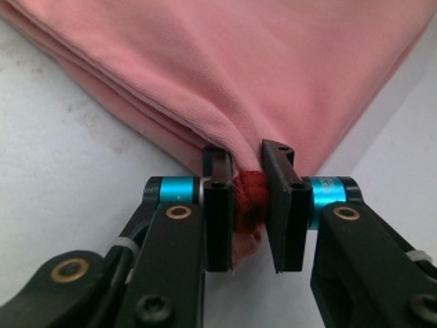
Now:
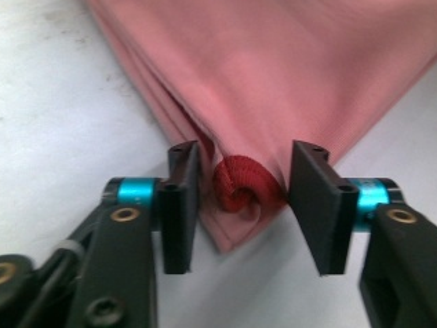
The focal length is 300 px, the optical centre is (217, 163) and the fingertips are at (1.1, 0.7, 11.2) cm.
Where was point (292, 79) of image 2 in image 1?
[265, 90]
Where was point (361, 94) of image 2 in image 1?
[335, 98]
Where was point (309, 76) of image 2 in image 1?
[281, 85]
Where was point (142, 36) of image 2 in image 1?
[111, 58]
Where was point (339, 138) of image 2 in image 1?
[318, 147]
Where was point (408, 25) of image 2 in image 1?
[376, 23]
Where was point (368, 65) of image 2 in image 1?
[340, 68]
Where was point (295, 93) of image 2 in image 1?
[269, 104]
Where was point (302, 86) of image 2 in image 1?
[275, 96]
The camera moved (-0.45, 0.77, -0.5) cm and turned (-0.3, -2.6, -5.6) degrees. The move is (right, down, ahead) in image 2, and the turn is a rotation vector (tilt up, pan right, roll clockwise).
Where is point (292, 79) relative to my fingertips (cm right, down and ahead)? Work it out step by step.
Match in image 1: (265, 90)
Lens distortion: small
Corrected for the turn = (265, 90) rotated by (0.3, 2.6, 5.6) degrees = (286, 93)
Disparity in y = 93 − 79 = 14 px
Pixels from centre = 93 − 163 = -70 px
Depth = (focal length × move down − pixels from centre × move ahead) ÷ disparity = (300 × 0.77 − (-70) × (-0.5)) ÷ 14 = (231 − 35) ÷ 14 = 196 ÷ 14 = 14.0 cm
Right of the camera = (x − centre x) × depth ÷ focal length = (292 − 217) × 14.0 ÷ 300 = 3.5 cm
Down from the camera = (y − centre y) × depth ÷ focal length = (79 − 163) × 14.0 ÷ 300 = -3.9 cm
Offset = (right, down, depth) − fingertips = (3.5, -3.9, 14.0) − (1.1, 0.7, 11.2) = (2.4, -4.6, 2.8) cm
Would closing now pinch that exact spot? no
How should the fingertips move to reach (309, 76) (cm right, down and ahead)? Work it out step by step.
Match in image 1: (281, 85)
Lens distortion: small
Corrected for the turn = (281, 85) rotated by (0.3, 2.6, 5.6) degrees = (303, 90)
Disparity in y = 90 − 76 = 14 px
Pixels from centre = 90 − 163 = -73 px
Depth = (focal length × move down − pixels from centre × move ahead) ÷ disparity = (300 × 0.77 − (-73) × (-0.5)) ÷ 14 = (231 − 36.5) ÷ 14 = 194.5 ÷ 14 = 13.9 cm
Right of the camera = (x − centre x) × depth ÷ focal length = (309 − 217) × 13.9 ÷ 300 = 4.3 cm
Down from the camera = (y − centre y) × depth ÷ focal length = (76 − 163) × 13.9 ÷ 300 = -4.0 cm
Offset = (right, down, depth) − fingertips = (4.3, -4.0, 13.9) − (1.1, 0.7, 11.2) = (3.2, -4.7, 2.7) cm
Would closing now pinch that exact spot? no
